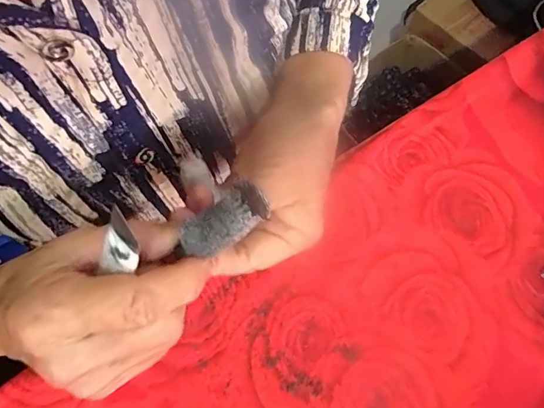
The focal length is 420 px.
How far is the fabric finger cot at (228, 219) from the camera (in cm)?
21.3
